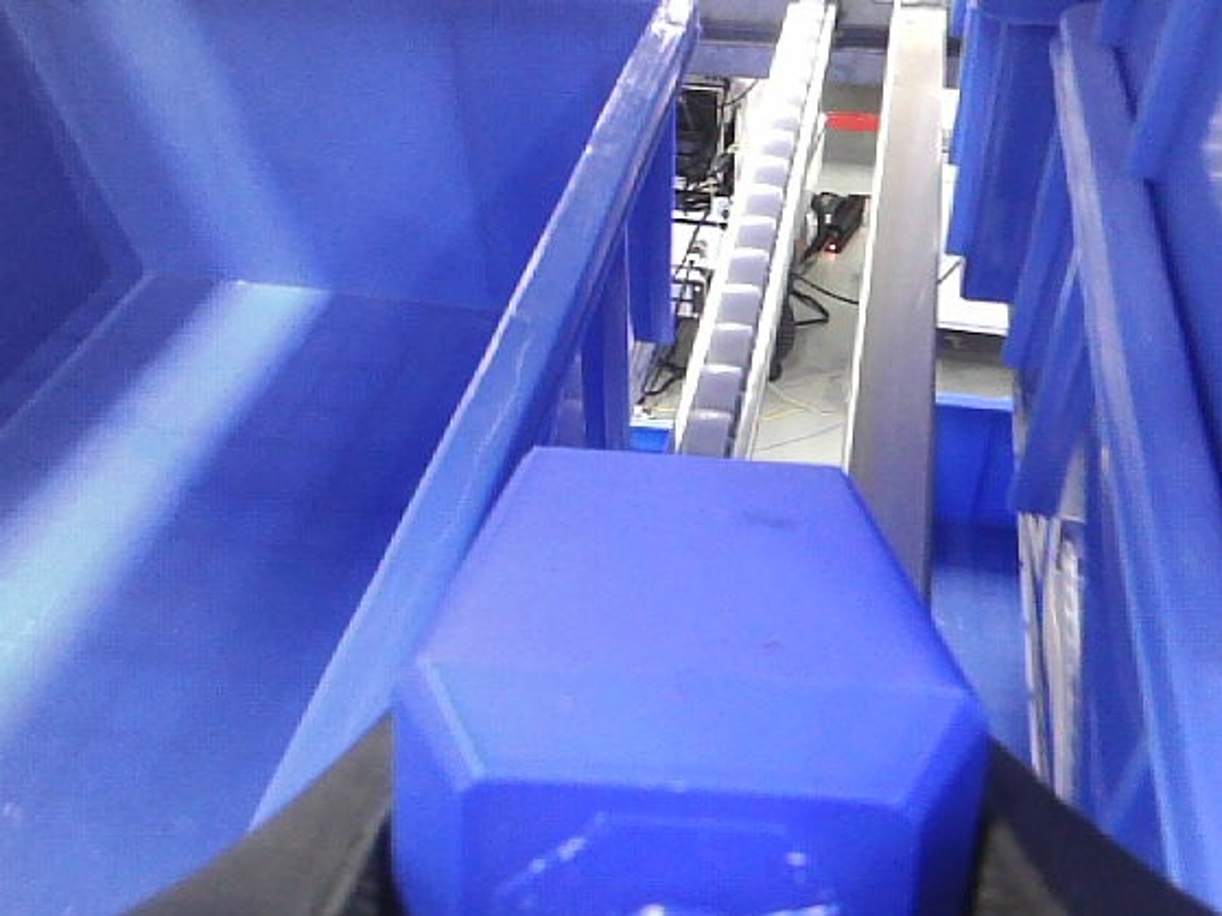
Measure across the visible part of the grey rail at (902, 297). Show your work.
Physical size: about 3.9 cm
Edges: (859, 296), (935, 299)
Size in the image = sqrt((935 - 859)^2 + (299 - 296)^2) = 76 px
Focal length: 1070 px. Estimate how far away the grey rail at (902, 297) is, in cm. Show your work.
Distance = focal length * physical size / size in the image = 1070 * 3.9 / 76 = 54.9 cm
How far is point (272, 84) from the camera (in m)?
0.511
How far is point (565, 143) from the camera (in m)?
0.505
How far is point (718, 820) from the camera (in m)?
0.081
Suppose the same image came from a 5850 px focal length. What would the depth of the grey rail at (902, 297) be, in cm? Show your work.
Distance = focal length * physical size / size in the image = 5850 * 3.9 / 76 = 300.2 cm
